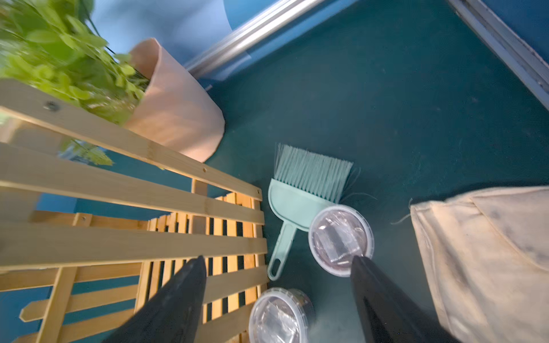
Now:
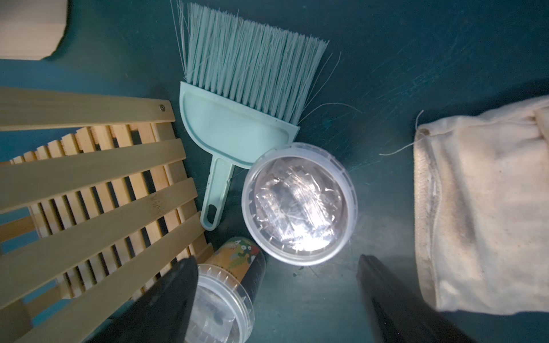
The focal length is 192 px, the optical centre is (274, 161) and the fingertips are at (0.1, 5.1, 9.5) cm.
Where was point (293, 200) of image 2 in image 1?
[337, 234]
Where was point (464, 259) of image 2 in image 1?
[467, 303]
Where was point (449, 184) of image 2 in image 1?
[437, 242]
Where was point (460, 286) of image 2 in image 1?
[470, 327]
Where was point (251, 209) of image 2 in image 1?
[313, 242]
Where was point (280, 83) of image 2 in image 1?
[328, 181]
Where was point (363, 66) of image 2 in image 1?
[373, 174]
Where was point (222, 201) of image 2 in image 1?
[285, 255]
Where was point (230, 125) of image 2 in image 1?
[297, 203]
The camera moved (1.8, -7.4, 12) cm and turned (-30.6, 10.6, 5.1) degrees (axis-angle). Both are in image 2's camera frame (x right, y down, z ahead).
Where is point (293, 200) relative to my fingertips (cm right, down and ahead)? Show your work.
In image 1: (337, 234)
Lens distortion: small, but non-square pixels can throw off triangulation
Depth ≈ 11.5 cm
Right of the camera = (x − centre x) × depth ÷ focal length = (293 − 274) × 11.5 ÷ 192 = 1.1 cm
Down from the camera = (y − centre y) × depth ÷ focal length = (200 − 161) × 11.5 ÷ 192 = 2.3 cm
From the fingertips = (right, down, depth) − fingertips = (1.1, 2.3, 11.5) − (0.1, 5.1, 9.5) = (1.0, -2.8, 2.0) cm
Between the fingers? no
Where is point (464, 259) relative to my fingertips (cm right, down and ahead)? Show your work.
In image 1: (467, 303)
Lens distortion: small
Without the rotation = (467, 303) rotated by (30.6, -10.6, -5.1) degrees = (387, 162)
Disparity in y = 162 − 259 = -97 px
Pixels from centre = 162 − 161 = 1 px
Depth = (focal length × move down − pixels from centre × move ahead) ÷ disparity = (192 × (-7.4) − 1 × 12) ÷ (-97) = (-1420.8 − 12) ÷ (-97) = -1432.8 ÷ (-97) = 14.8 cm
Right of the camera ≈ 14.6 cm
Down from the camera ≈ 7.0 cm
From the fingertips = (right, down, depth) − fingertips = (14.6, 7.0, 14.8) − (0.1, 5.1, 9.5) = (14.5, 1.9, 5.3) cm
Between the fingers? no
